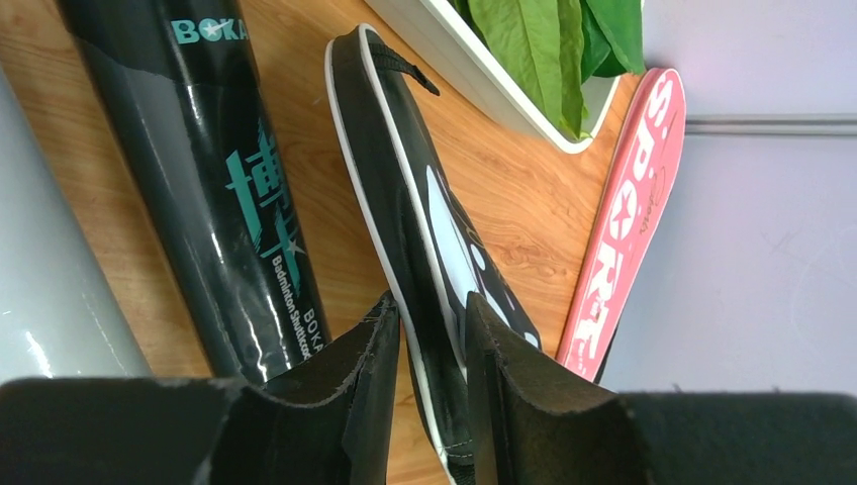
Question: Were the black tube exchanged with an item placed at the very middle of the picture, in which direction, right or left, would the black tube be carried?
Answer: right

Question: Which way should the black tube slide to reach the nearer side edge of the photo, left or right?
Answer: left

